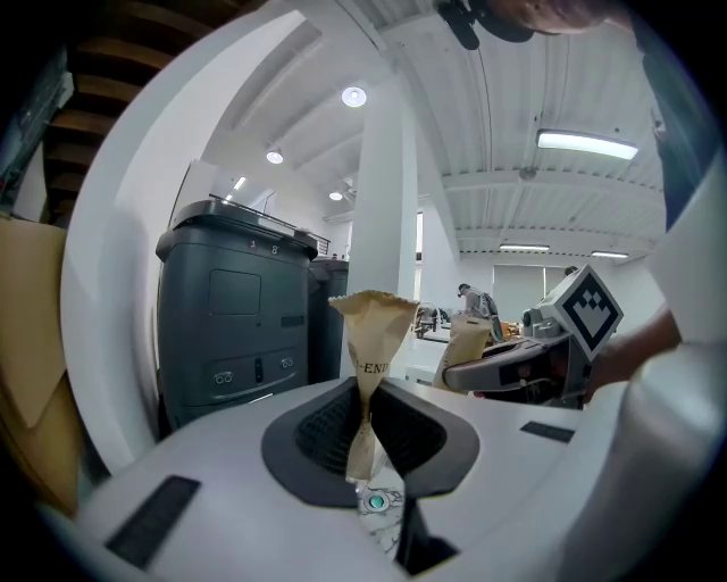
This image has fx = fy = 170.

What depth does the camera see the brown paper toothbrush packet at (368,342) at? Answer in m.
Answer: 0.09 m
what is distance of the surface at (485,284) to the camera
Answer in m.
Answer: 4.61 m
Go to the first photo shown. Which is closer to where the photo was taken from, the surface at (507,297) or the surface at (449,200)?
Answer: the surface at (449,200)
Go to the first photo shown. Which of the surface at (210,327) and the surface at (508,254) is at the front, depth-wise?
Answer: the surface at (210,327)
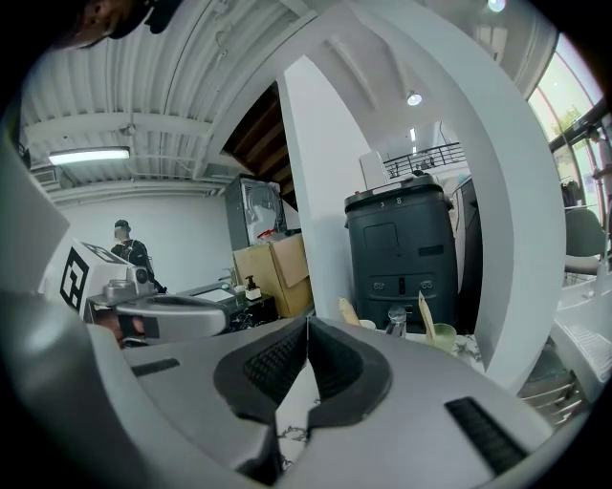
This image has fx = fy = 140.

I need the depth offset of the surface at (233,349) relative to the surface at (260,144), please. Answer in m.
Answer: -1.65 m
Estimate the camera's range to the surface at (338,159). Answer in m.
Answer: 1.19 m
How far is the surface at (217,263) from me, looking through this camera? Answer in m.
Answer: 2.81 m
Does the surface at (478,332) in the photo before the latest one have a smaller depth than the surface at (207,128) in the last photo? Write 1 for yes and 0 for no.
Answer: 1
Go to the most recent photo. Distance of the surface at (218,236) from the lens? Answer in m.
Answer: 2.88 m
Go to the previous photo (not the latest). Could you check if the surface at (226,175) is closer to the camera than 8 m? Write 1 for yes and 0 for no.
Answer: 1
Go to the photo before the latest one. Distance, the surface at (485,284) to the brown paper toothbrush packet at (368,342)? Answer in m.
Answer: 5.87 m
